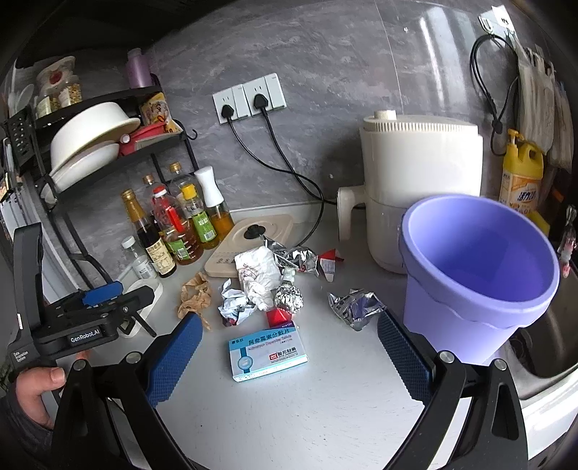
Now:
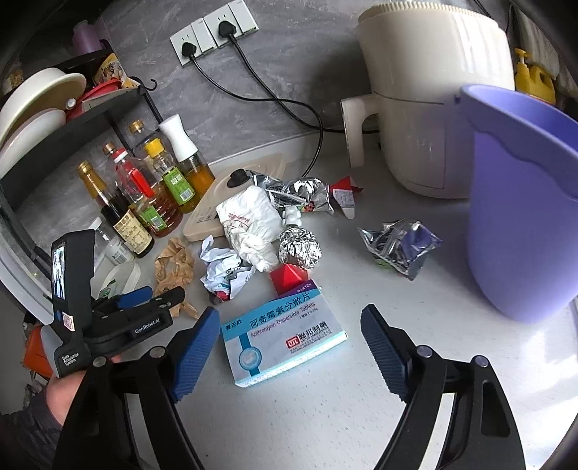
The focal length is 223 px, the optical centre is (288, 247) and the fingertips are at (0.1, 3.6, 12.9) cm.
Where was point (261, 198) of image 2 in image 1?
[268, 256]
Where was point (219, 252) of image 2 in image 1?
[234, 292]
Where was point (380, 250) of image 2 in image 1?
[338, 309]
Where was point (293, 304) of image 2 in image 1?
[278, 334]
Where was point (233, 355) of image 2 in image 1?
[234, 359]
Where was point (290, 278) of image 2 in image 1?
[279, 318]
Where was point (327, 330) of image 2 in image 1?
[295, 352]
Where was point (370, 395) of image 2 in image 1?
[314, 397]
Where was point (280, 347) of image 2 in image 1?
[265, 358]
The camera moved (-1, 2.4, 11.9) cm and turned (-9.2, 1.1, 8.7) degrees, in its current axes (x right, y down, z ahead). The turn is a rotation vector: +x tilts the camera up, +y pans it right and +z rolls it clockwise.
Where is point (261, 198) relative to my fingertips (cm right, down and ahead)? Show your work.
Match in image 1: (268, 256)
Lens distortion: too large to triangulate
Depth by eye ≈ 30.4 cm
Right of the camera ≈ -3.8 cm
Down from the camera ≈ -6.9 cm
From the fingertips = (right, down, depth) - fingertips = (-3.8, -6.9, 30.4) - (0.1, 3.6, 12.9) = (-3.9, -10.5, 17.5) cm
Would the fingertips close on that exact spot? no
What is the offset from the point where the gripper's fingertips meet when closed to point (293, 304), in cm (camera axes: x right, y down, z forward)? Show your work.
Match in image 1: (278, 334)
Lens distortion: small
Corrected for the turn = (278, 334) rotated by (9.2, -1.1, -8.7) degrees = (284, 296)
Parallax in x = 284 - 293 = -9 px, too small to triangulate
Depth by eye ≈ 19.6 cm
Right of the camera = (x - centre x) × depth / focal length = (293 - 288) × 19.6 / 223 = 0.4 cm
Down from the camera = (y - centre y) × depth / focal length = (304 - 247) × 19.6 / 223 = 5.0 cm
From the fingertips = (right, down, depth) - fingertips = (0.4, 5.0, 19.6) - (0.1, 3.6, 12.9) = (0.3, 1.4, 6.7) cm
Would the fingertips close on that exact spot? no
